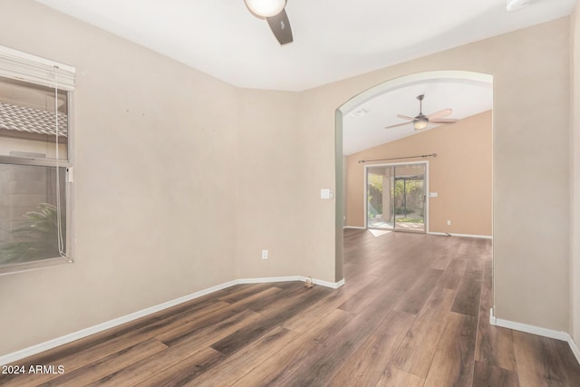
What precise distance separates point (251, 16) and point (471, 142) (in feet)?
24.3

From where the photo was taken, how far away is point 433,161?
301 inches

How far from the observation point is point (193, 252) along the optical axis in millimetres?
2955

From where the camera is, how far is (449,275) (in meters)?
3.78

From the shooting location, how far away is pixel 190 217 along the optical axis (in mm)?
2932

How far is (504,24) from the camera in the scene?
85.6 inches

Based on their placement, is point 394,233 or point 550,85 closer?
point 550,85

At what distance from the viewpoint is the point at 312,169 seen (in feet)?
11.4

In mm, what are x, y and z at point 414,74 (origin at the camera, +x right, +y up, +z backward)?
(1361, 1296, -2738)

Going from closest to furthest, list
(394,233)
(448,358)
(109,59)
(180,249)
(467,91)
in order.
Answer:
1. (448,358)
2. (109,59)
3. (180,249)
4. (467,91)
5. (394,233)

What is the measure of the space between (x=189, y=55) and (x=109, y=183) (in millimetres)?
1553

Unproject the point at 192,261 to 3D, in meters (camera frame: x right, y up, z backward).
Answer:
(-1.14, -0.80, -2.95)

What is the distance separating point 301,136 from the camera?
3.58 m

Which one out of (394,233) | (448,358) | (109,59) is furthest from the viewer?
(394,233)

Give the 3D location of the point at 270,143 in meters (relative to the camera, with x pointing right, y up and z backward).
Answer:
(-0.27, 0.70, -3.51)

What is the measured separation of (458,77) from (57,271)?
4096mm

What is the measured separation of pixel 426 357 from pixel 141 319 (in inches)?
99.3

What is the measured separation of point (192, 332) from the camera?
2215 millimetres

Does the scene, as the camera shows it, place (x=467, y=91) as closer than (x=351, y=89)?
No

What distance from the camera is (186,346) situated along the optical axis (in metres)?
2.00

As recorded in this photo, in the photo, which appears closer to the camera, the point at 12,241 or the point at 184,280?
the point at 12,241

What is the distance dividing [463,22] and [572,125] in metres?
1.21

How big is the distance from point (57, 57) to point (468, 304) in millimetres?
4543
